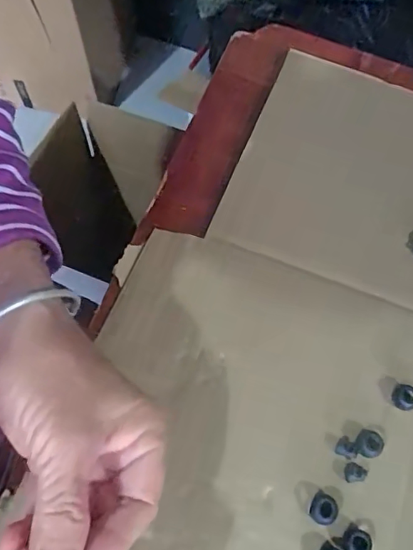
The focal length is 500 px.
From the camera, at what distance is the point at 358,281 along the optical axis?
0.338 meters

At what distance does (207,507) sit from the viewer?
27.3cm

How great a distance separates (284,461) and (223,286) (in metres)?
0.119

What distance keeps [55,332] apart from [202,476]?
119 mm

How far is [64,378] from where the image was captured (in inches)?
8.48

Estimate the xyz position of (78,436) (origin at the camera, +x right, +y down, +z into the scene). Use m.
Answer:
(-0.053, 0.067, 0.208)

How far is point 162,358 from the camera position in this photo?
0.309 meters

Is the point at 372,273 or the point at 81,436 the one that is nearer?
the point at 81,436

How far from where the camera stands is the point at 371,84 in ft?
1.358

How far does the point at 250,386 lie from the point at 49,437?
0.133 metres

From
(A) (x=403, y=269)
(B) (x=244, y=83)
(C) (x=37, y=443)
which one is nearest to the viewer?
(C) (x=37, y=443)

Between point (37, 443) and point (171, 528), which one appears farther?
point (171, 528)

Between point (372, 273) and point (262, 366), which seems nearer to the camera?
point (262, 366)

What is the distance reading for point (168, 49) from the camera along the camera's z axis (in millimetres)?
1113

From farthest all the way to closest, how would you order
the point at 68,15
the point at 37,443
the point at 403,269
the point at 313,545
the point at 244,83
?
the point at 68,15 > the point at 244,83 > the point at 403,269 > the point at 313,545 > the point at 37,443

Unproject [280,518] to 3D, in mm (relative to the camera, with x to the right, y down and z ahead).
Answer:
(41, 136, 270)

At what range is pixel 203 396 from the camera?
29.9cm

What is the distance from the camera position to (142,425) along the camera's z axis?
0.233 m

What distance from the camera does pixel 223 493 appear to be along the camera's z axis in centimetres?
27.5

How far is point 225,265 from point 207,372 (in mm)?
77

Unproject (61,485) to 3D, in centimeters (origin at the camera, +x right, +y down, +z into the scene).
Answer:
(-5.9, 8.6, 20.4)

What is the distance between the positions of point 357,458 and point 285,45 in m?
0.343

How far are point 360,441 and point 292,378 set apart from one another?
0.054 meters
